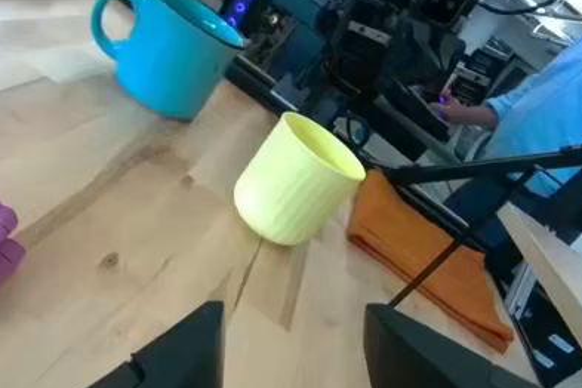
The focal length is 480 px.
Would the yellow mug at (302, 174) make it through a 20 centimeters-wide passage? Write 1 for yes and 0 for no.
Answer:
1
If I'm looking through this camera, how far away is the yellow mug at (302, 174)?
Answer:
38.6 centimeters.
